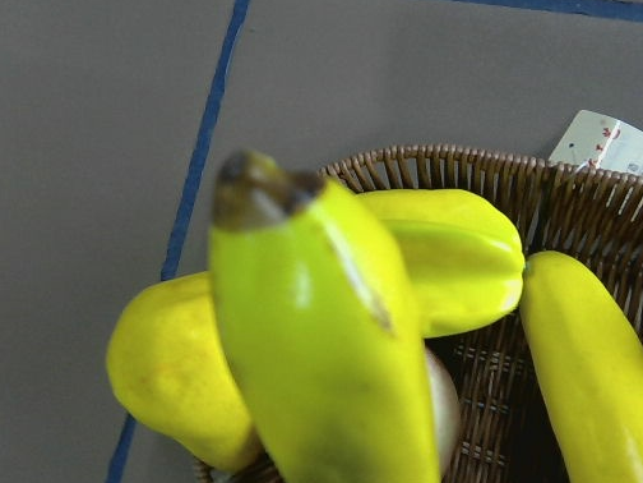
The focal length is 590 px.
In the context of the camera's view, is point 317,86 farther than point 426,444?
Yes

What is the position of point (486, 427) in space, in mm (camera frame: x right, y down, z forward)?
(81, 91, 292)

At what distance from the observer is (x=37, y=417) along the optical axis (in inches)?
14.57

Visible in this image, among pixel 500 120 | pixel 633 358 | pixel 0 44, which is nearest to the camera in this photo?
pixel 633 358

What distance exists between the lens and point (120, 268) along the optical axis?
1.194 ft

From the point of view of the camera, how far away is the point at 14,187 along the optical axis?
0.39 meters

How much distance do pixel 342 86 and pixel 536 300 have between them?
16.4cm

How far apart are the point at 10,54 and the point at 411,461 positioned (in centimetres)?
41.8

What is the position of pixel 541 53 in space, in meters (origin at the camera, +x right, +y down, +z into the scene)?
(0.117, -0.100, 0.310)

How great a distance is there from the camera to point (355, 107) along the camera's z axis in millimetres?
334

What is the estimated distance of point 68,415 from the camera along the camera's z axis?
364 millimetres

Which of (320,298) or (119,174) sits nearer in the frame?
(320,298)

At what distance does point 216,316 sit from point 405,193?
0.19m

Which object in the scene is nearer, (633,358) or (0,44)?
(633,358)

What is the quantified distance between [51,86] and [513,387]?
1.112 feet

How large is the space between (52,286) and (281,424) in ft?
1.08

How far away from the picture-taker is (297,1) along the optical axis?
1.142 ft

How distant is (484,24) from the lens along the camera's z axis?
31.9 cm

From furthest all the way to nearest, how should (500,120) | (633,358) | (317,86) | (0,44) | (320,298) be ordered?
(0,44), (317,86), (500,120), (633,358), (320,298)

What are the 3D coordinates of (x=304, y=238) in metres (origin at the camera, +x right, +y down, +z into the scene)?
(-0.003, 0.000, 0.086)

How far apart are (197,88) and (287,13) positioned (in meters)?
0.07

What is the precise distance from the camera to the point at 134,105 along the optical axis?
1.218ft

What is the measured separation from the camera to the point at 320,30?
343mm
